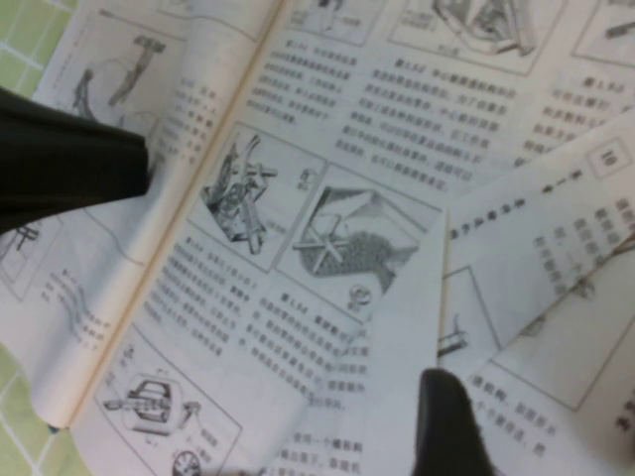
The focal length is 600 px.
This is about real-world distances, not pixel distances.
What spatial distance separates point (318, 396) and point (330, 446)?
0.015 m

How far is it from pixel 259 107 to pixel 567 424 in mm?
151

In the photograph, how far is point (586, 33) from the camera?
0.164 m

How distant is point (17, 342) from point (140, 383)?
0.303ft

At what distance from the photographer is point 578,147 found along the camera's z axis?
0.512 feet

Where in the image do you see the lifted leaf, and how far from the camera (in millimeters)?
(556, 228), 155 millimeters

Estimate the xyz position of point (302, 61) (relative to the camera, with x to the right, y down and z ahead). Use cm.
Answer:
(-0.5, -6.9, 22.0)

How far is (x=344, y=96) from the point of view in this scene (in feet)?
0.676

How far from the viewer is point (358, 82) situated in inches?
8.04

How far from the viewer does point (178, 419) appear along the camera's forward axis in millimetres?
212

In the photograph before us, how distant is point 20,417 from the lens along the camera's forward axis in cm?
28.9

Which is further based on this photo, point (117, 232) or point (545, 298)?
point (117, 232)

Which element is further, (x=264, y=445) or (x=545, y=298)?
(x=264, y=445)

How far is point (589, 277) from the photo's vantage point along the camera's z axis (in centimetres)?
14.7

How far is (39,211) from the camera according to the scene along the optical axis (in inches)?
8.96

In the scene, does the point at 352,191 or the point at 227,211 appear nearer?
the point at 352,191

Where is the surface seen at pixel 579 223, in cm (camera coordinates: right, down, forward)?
(6.6, -0.7, 15.2)

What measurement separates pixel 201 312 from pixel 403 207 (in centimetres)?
8.4
